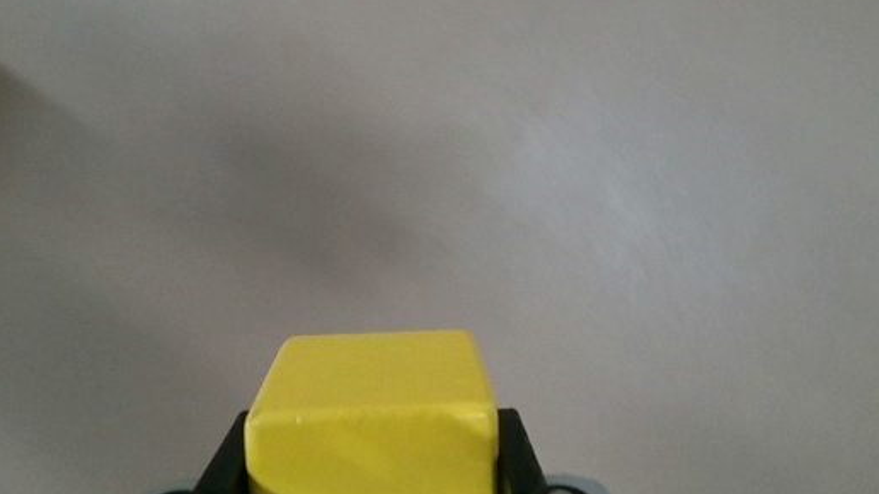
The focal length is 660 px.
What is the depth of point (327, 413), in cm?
12.9
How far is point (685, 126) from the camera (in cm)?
39.6
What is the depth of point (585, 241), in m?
0.405
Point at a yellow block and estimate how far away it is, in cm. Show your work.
Position in the image: (372, 428)
Edge pixels: (249, 469), (494, 469)
Size in the image = 494 - 249 = 245 px
Real size ~ 4.9 cm
Depth = focal length * real size / size in the image = 660 * 4.9 / 245 = 13.2 cm
